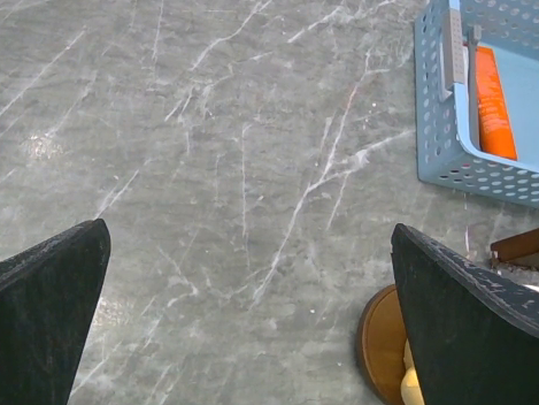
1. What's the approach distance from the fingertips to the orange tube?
27.2cm
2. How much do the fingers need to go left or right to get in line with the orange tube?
Right: 22.6cm
